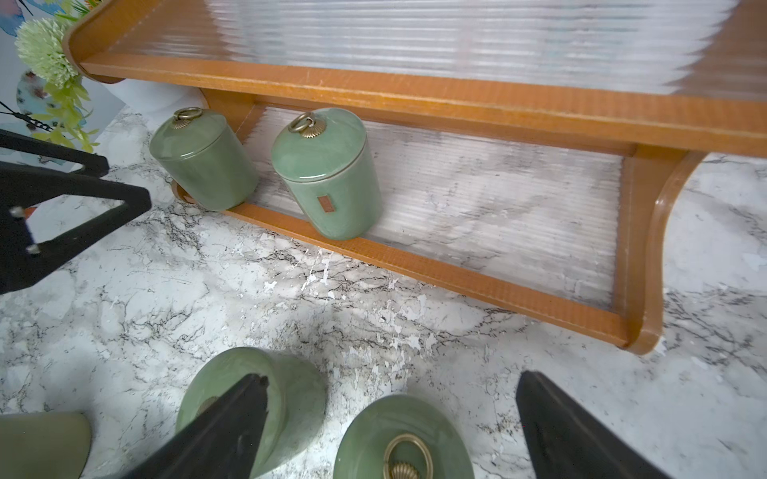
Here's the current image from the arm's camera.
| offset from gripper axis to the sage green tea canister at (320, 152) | 2.1 inches to the left, then 2.0 inches up |
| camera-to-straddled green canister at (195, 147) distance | 9.7 inches |
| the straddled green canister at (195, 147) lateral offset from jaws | 7.1 inches to the left |
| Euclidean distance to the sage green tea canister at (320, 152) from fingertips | 6.3 inches |
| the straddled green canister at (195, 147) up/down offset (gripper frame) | 1.9 inches up |
